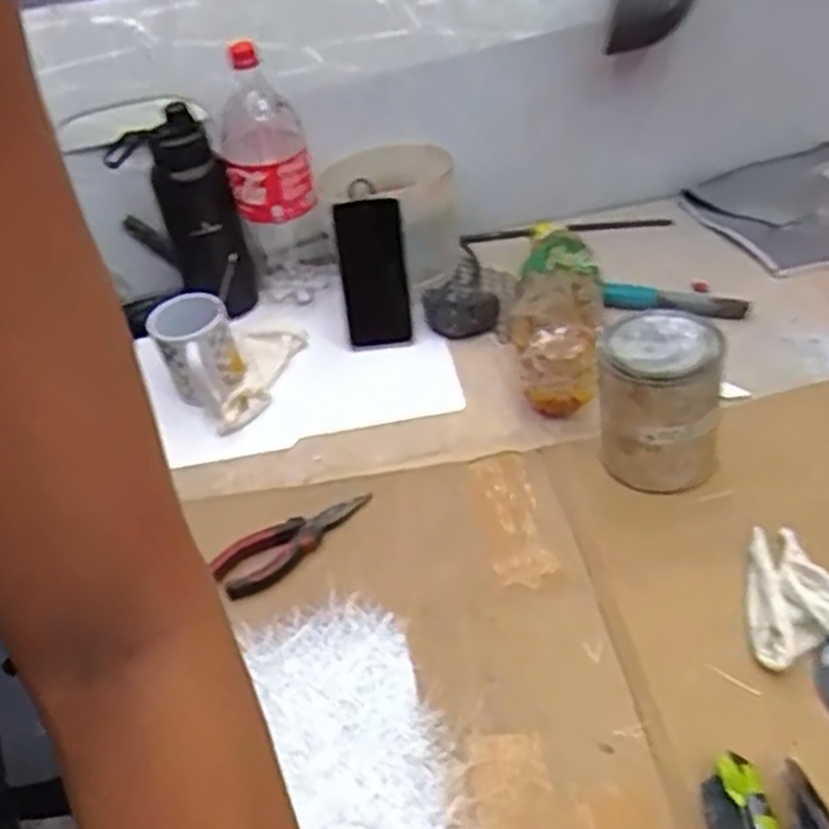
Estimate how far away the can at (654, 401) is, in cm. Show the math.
Edges: (661, 310), (661, 493)
Actual span ≈ 16.5 cm
Span in the image = 493 - 310 = 183 px
Focal length ≈ 840 px
Depth = focal length · actual span / span in the image = 840 · 16.5 / 183 = 75.7 cm
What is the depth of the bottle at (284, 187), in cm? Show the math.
Edges: (229, 43), (313, 300)
Actual span ≈ 31.5 cm
Span in the image = √((313 - 229)² + (300 - 43)²) = 270 px
Depth = focal length · actual span / span in the image = 840 · 31.5 / 270 = 98.0 cm
